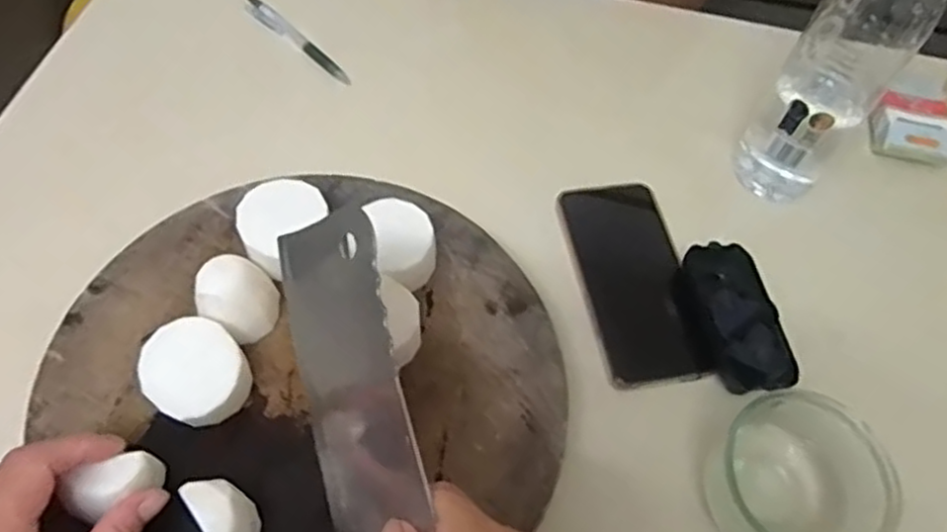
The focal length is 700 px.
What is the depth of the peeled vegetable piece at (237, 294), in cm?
42.4
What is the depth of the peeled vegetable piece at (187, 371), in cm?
40.4
